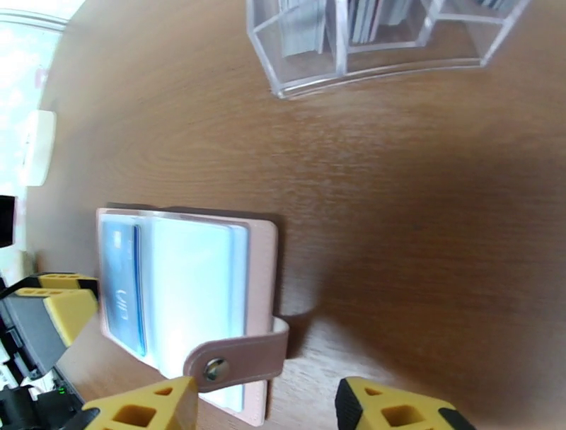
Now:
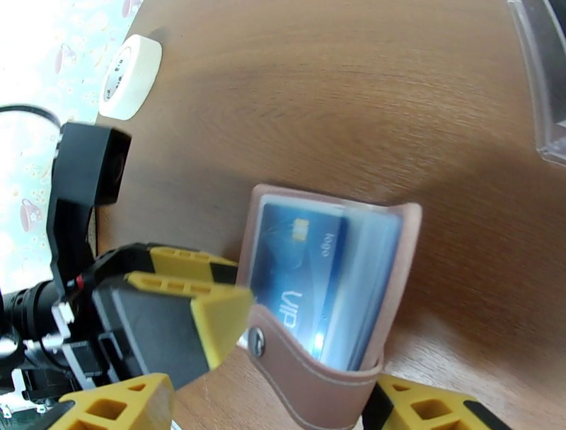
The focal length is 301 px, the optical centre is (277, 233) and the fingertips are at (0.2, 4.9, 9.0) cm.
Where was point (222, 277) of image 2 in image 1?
[85, 287]
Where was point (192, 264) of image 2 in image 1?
[66, 281]
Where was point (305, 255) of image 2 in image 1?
[122, 260]
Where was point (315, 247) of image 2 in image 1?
[125, 252]
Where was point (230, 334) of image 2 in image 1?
[77, 320]
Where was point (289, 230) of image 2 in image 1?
[112, 240]
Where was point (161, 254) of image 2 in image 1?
[46, 278]
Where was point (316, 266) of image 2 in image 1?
[127, 268]
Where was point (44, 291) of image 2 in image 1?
out of view
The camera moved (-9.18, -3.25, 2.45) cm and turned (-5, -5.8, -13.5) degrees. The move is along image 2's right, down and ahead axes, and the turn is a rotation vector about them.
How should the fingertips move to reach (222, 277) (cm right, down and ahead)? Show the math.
Match in image 1: (85, 287)
Lens distortion: too large to triangulate
Estimated depth ≈ 17.9 cm
Right of the camera = (x - centre x) * depth / focal length = (222 - 277) * 17.9 / 301 = -3.3 cm
Down from the camera = (y - centre y) * depth / focal length = (277 - 233) * 17.9 / 301 = 2.6 cm
Offset = (right, down, depth) - fingertips = (-3.3, 2.6, 17.9) - (0.2, 4.9, 9.0) = (-3.5, -2.3, 8.9) cm
Between the fingers? no
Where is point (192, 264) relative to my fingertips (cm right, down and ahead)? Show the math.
Match in image 1: (66, 281)
Lens distortion: too large to triangulate
Estimated depth ≈ 17.4 cm
Right of the camera ≈ -5.1 cm
Down from the camera ≈ 1.9 cm
Offset = (right, down, depth) - fingertips = (-5.1, 1.9, 17.4) - (0.2, 4.9, 9.0) = (-5.3, -3.0, 8.4) cm
Between the fingers? no
